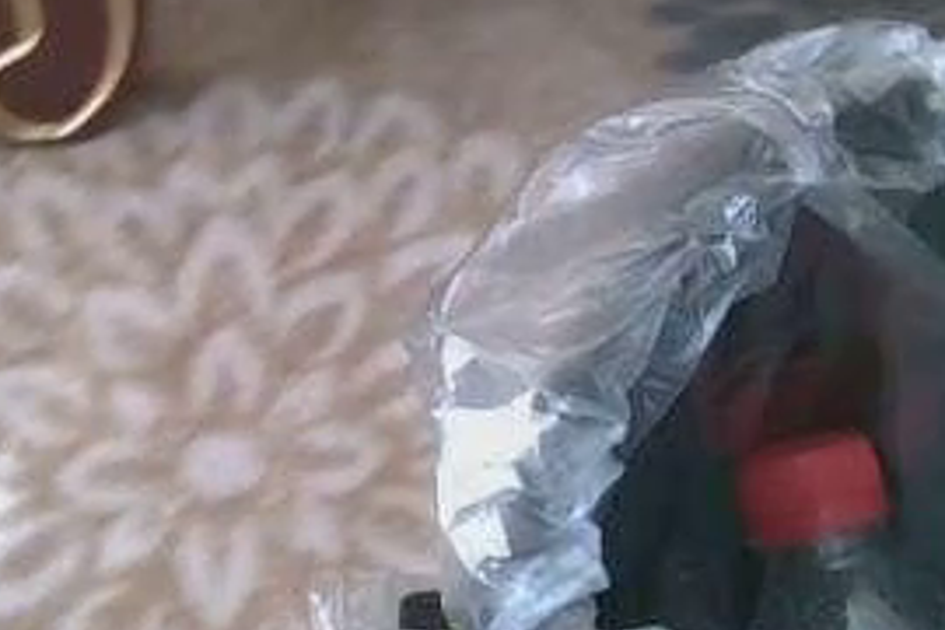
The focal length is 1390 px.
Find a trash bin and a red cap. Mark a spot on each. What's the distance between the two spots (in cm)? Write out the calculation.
Trash bin: at (929, 225), depth ≈ 21.2 cm
Red cap: at (803, 488), depth ≈ 20.6 cm
Offset in the image plane ≈ 4.5 cm
Depth offset = 21.2 - 20.6 = 0.6 cm
Straight-line distance = sqrt(offset in the image plane^2 + depth offset^2) = sqrt(4.5^2 + 0.6^2) = 4.5 cm
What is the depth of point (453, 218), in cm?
63.8
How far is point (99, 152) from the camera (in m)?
0.655
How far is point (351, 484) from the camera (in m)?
0.543
